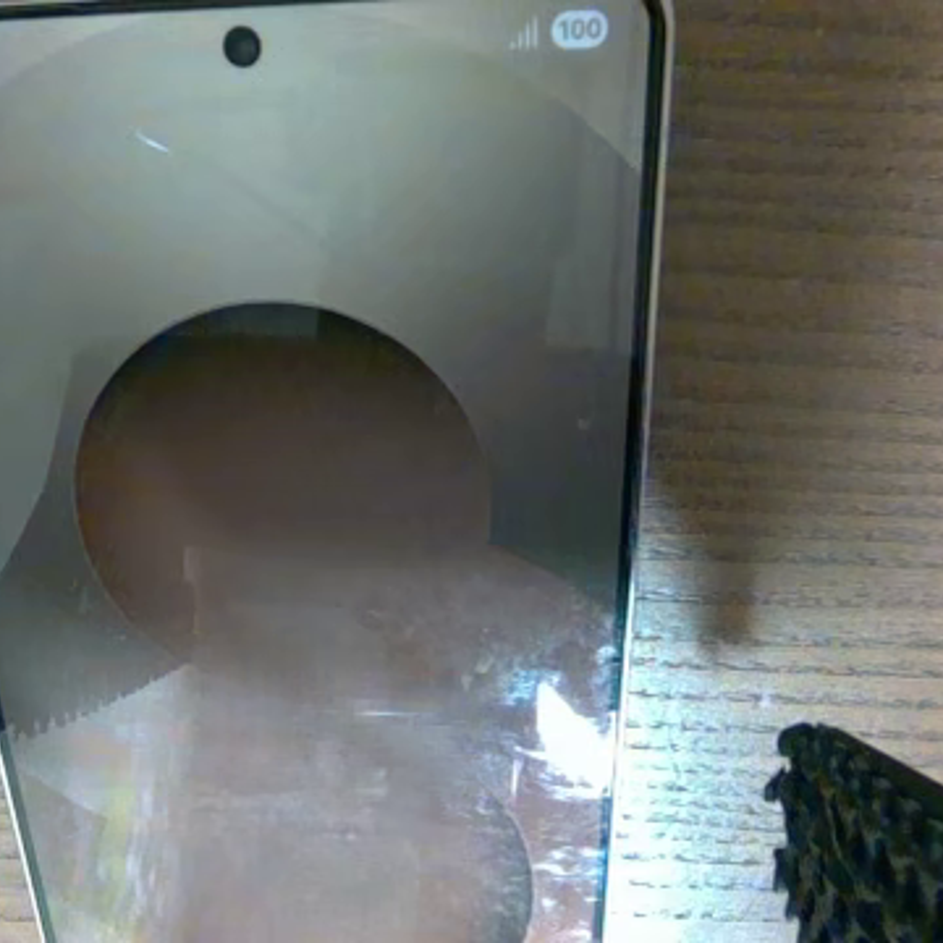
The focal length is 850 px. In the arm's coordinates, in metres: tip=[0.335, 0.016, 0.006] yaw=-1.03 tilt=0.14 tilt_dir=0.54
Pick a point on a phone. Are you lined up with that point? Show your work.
Phone: at (299, 472)
Where the gripper would land: (375, 731)
Error right in the image ≈ -0.008 m
Error up in the image ≈ 0.033 m
Image right, in the arm's axes = (cos(yaw), sin(yaw)) = (cos(-1.03), sin(-1.03)) = (0.515, -0.857)
Image up, in the arm's axes = (-sin(yaw), cos(yaw)) = (0.857, 0.515)
Move = error right × image right + error up × image up = -0.008 × (0.515, -0.857) + 0.033 × (0.857, 0.515) = (0.024, 0.024) m
Goal = tip + move = (0.335, 0.016) + (0.024, 0.024) = (0.359, 0.040) m
Length of the move = √(0.024² + 0.024²) = 0.034 m
Lined up (within 0.02 m)? 0.034 ≥ 0.02, so no
